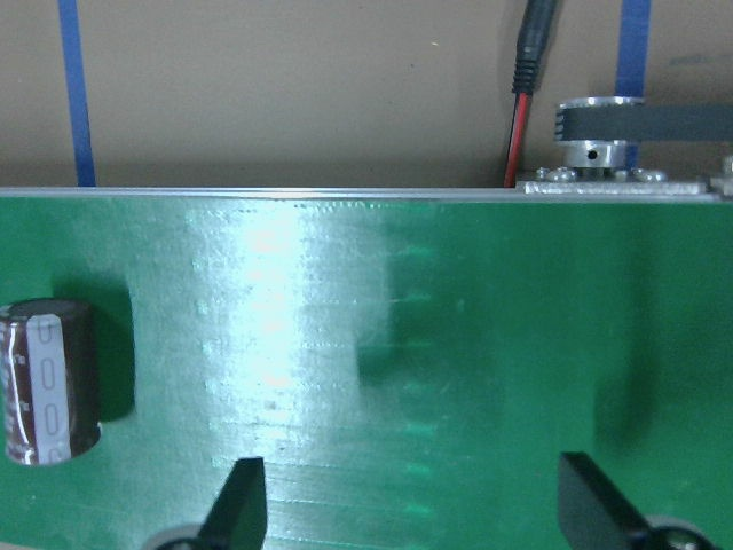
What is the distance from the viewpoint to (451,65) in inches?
8.31

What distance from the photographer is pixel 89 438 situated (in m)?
0.20

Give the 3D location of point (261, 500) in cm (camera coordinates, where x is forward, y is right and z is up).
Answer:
(12.3, -2.6, -5.3)

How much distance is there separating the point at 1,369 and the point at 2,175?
5.36 inches

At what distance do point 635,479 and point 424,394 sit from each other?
7.0cm

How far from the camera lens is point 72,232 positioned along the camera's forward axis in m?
0.19

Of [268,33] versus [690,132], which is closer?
[690,132]

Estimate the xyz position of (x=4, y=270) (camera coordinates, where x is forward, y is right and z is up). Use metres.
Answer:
(0.201, -0.141, 0.000)

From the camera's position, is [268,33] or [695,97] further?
[268,33]

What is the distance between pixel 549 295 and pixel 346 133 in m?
0.11

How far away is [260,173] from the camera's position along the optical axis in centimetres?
23.9

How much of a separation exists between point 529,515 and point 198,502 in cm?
12.3

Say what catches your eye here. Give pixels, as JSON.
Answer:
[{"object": "red-black cable", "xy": [521, 102]}]

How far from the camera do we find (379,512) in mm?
188

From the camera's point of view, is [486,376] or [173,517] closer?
[486,376]

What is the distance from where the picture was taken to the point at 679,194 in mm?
142

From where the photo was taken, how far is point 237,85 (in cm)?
23.3

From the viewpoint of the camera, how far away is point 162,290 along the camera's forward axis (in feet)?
0.62
